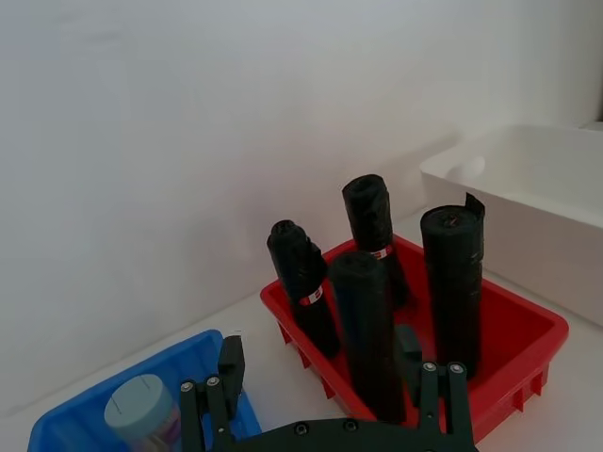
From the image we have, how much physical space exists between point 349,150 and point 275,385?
1.058 feet

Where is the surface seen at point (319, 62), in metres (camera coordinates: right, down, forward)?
(0.021, -0.199, 0.467)

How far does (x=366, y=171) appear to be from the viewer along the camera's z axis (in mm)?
559

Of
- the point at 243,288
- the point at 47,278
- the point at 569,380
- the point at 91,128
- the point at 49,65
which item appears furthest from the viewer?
the point at 243,288

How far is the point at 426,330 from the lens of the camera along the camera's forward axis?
1.315 feet

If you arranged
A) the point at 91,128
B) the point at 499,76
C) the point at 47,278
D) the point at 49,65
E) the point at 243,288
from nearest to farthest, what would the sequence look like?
the point at 49,65
the point at 91,128
the point at 47,278
the point at 243,288
the point at 499,76

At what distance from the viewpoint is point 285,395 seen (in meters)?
0.377

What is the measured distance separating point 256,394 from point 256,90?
342mm

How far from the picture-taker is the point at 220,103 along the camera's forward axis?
43.0 centimetres

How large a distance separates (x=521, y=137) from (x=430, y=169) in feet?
0.503

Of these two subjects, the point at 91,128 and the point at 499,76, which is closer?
the point at 91,128

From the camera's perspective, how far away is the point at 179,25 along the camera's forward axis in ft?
1.262

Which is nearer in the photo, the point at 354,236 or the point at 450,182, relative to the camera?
the point at 354,236

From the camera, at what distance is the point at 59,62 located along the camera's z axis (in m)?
0.350

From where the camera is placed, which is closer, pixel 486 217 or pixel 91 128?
pixel 91 128

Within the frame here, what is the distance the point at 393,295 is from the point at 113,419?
290mm

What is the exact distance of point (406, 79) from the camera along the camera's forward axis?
1.752 ft

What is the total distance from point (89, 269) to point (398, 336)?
0.385 m

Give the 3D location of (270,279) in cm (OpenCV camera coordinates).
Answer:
(-4.7, 8.6, 54.5)

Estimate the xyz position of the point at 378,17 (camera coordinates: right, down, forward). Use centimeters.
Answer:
(9.8, -26.5, 48.1)

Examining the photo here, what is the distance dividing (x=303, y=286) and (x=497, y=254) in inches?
9.42

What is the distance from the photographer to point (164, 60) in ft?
1.276

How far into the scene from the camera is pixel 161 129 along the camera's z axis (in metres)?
0.410
